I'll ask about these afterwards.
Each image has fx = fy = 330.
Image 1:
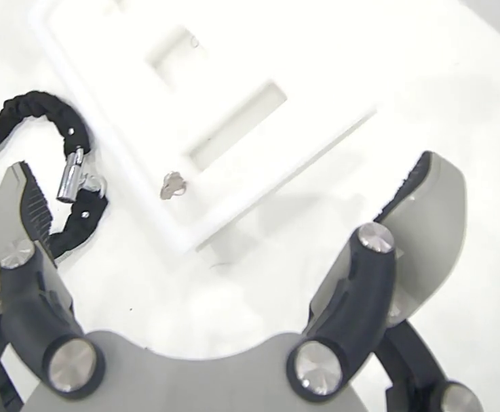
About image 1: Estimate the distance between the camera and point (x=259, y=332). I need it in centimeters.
31.3cm

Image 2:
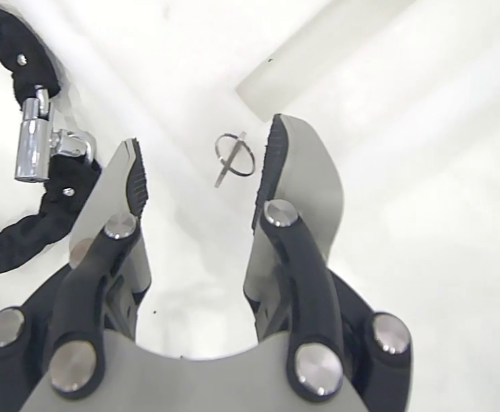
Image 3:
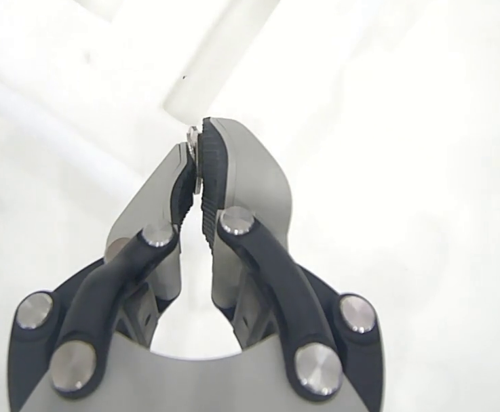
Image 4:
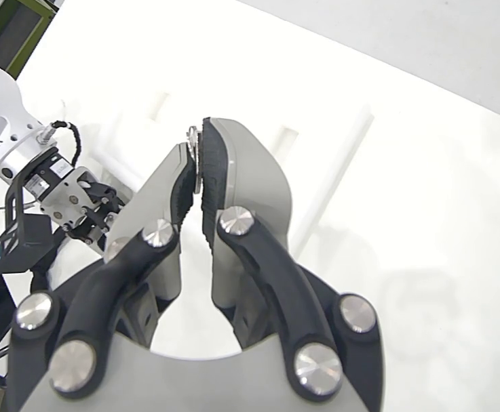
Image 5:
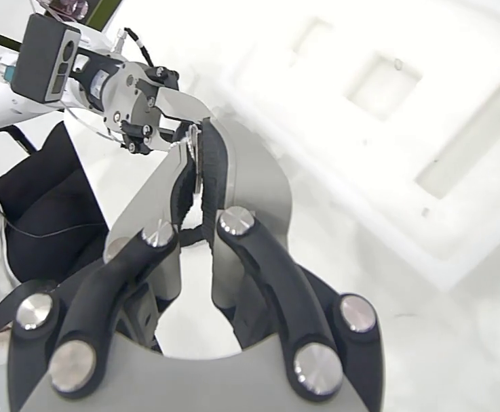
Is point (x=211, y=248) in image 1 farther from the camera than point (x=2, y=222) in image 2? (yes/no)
Yes

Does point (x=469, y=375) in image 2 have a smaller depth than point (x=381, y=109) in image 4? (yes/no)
Yes

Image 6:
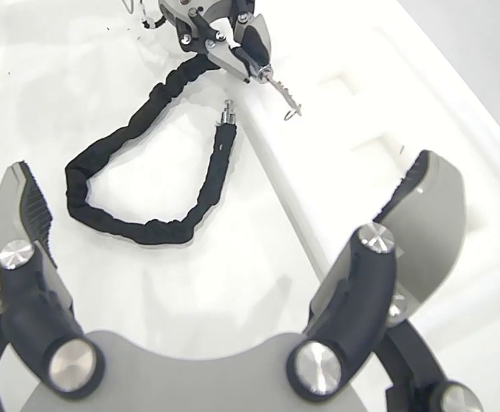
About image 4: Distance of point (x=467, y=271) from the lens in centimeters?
29.9cm

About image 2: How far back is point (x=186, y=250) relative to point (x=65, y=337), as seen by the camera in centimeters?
16.0cm

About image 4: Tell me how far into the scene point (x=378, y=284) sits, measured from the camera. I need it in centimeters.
32.6cm

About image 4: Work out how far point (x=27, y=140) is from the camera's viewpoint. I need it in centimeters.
32.4cm

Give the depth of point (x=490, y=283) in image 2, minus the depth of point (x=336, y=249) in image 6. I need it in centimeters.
-10.6cm

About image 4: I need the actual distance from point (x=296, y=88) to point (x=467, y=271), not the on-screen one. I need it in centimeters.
22.6cm

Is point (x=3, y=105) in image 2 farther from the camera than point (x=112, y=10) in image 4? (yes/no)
No

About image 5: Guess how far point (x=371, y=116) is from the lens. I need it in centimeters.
29.4cm

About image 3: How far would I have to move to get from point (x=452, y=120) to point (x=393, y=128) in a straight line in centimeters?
4.1cm

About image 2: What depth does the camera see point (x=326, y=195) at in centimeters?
9.2cm

